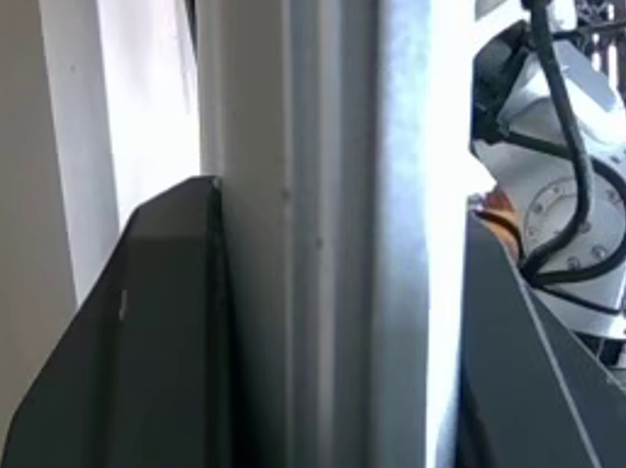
Q1. What depth does the camera see pixel <215, 288> at in centimetres?
A1. 7.3

Q2. Tell me the distance from the viewpoint to pixel <454, 235>. Measure in centimetres.
A2. 6.2

Q3. Where along the depth axis is pixel <227, 257>, counting from the camera in centimetres?
A3. 7.4

Q4. Depth reading at pixel <274, 352> in centimetres?
A4. 6.5

Q5. Can you tell how far pixel <520, 318> is from the camera in centimetres?
A5. 7.4

Q6. I'd like the distance from the camera to pixel <218, 269>. Measure in centimetres.
A6. 7.4

